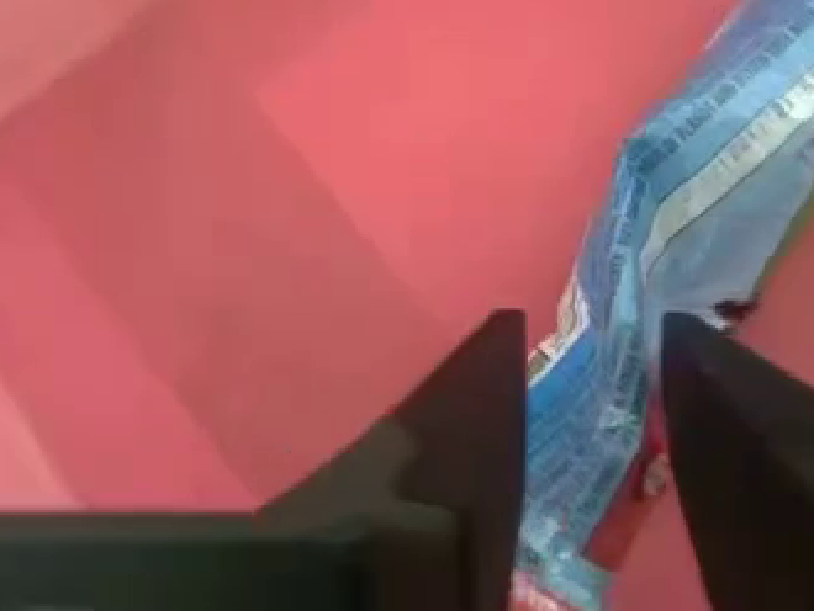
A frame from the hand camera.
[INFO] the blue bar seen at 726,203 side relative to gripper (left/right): Right
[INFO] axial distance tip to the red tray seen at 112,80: 68 mm
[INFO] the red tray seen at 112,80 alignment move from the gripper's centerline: Left 95 mm / up 27 mm
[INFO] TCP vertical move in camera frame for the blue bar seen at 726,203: Up
